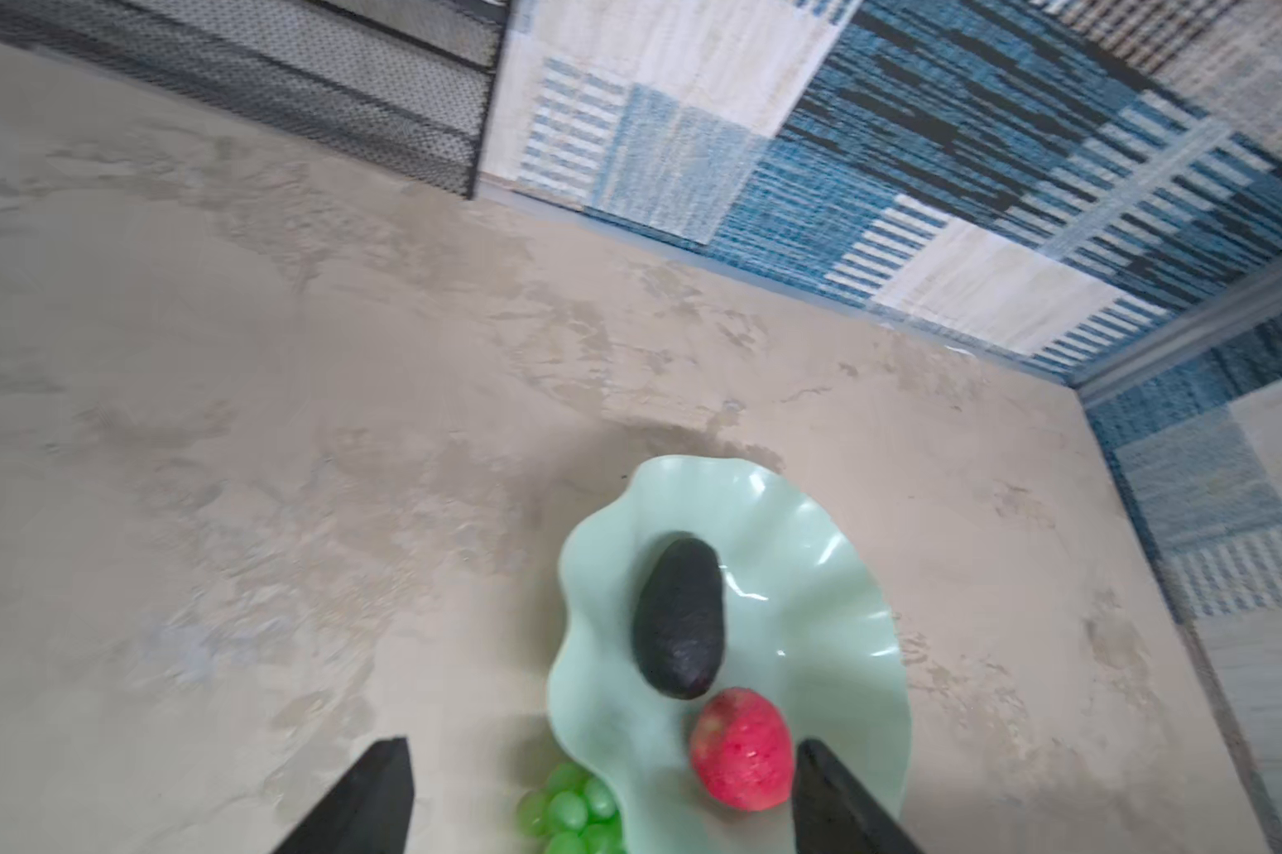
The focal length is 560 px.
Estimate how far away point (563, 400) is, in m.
0.41
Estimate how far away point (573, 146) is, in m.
0.48
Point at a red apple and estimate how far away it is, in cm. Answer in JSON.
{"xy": [741, 743], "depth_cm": 29.7}
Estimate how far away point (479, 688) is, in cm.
31.1
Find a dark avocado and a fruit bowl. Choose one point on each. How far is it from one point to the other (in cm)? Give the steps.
Dark avocado: at (680, 635), depth ~ 31.3 cm
Fruit bowl: at (813, 635), depth ~ 37.5 cm
Offset in the image plane ~ 10.1 cm
Depth offset = 37.5 - 31.3 = 6.2 cm
Total distance = sqrt(offset in the image plane**2 + depth offset**2) = sqrt(10.1**2 + 6.2**2) = 11.9 cm
